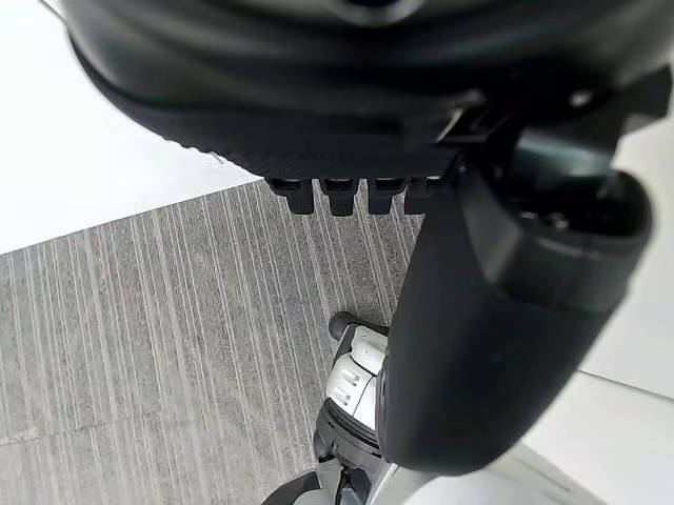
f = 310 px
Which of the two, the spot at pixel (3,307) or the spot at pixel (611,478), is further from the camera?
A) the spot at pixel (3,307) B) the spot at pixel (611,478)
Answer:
A
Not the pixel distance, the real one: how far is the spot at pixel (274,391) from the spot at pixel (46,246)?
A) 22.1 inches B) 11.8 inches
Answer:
A
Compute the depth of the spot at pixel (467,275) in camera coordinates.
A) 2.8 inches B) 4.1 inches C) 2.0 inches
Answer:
C
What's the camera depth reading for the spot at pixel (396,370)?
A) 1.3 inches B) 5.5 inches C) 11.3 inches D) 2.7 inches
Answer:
D
